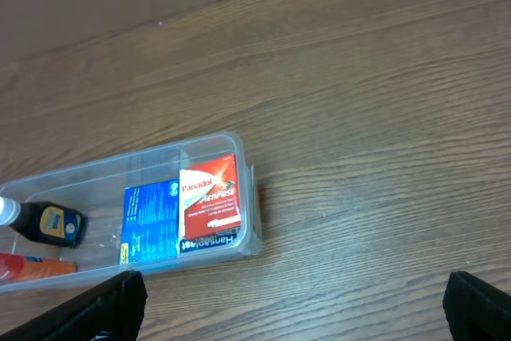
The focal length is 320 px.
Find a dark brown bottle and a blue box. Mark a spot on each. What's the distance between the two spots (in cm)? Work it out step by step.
Dark brown bottle: at (50, 223), depth ≈ 40.2 cm
Blue box: at (149, 242), depth ≈ 39.1 cm
Gap across the image ≈ 13.5 cm
Depth gap = 40.2 - 39.1 = 1.1 cm
Total distance = sqrt(gap across the image^2 + depth gap^2) = sqrt(13.5^2 + 1.1^2) = 13.5 cm
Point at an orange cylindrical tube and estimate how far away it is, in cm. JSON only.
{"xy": [4, 266], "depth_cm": 34.0}
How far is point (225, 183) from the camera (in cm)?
35.7
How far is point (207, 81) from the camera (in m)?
0.524
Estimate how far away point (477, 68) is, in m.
0.436
